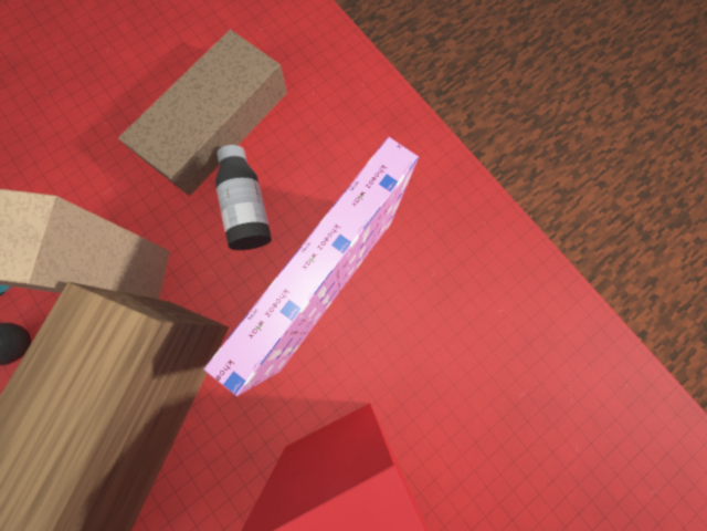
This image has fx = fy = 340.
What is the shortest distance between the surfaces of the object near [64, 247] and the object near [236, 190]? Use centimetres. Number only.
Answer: 7.1
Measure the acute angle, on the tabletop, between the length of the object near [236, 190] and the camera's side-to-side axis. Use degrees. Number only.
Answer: 75
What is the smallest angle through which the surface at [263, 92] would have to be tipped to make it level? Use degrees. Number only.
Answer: 89
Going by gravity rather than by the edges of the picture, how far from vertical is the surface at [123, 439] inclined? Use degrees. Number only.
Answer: 0
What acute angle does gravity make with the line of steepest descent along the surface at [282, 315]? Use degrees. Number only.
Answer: 90
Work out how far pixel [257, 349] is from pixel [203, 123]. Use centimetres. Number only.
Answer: 27.4
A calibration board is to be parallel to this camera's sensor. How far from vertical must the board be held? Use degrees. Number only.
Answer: 78
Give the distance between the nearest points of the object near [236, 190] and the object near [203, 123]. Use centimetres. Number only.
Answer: 0.5
